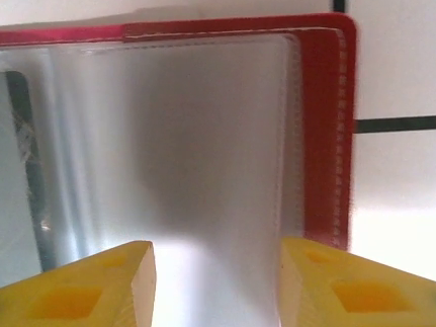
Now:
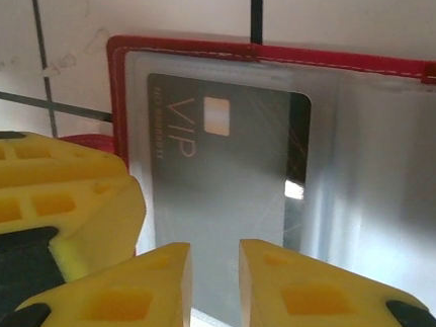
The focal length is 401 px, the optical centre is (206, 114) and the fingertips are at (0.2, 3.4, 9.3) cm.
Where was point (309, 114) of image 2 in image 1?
[27, 90]
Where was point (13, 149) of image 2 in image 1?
out of view
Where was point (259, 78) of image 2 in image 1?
out of view
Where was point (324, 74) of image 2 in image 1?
[34, 49]
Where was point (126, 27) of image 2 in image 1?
out of view
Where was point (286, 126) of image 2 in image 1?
[8, 107]
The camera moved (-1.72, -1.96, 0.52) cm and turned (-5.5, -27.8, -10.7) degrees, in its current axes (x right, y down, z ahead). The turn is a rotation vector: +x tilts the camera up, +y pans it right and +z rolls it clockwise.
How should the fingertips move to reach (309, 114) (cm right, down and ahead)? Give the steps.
Match in image 1: (27, 90)
Lens distortion: small
Corrected for the turn = (27, 90) rotated by (5.5, 27.8, 10.7) degrees = (241, 41)
Disparity in y = 41 − 114 = -73 px
Pixels from centre = 41 − 114 = -73 px
Depth = (focal length × move down − pixels from centre × move ahead) ÷ disparity = (401 × (-1.96) − (-73) × 0.52) ÷ (-73) = (-785.96 − (-37.96)) ÷ (-73) = -748 ÷ (-73) = 10.2 cm
Right of the camera = (x − centre x) × depth ÷ focal length = (309 − 206) × 10.2 ÷ 401 = 2.6 cm
Down from the camera = (y − centre y) × depth ÷ focal length = (114 − 114) × 10.2 ÷ 401 = 0.0 cm
Offset = (right, down, depth) − fingertips = (2.6, 0.0, 10.2) − (0.2, 3.4, 9.3) = (2.4, -3.4, 0.9) cm
Between the fingers? no
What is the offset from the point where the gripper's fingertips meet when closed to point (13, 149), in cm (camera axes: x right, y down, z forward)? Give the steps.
Match in image 1: out of view, so can't triangulate
Estimated depth ≈ 12.4 cm
Right of the camera = (x − centre x) × depth ÷ focal length = (13 − 206) × 12.4 ÷ 401 = -6.0 cm
Down from the camera = (y − centre y) × depth ÷ focal length = (149 − 114) × 12.4 ÷ 401 = 1.1 cm
Offset = (right, down, depth) − fingertips = (-6.0, 1.1, 12.4) − (0.2, 3.4, 9.3) = (-6.2, -2.3, 3.1) cm
Between the fingers? no
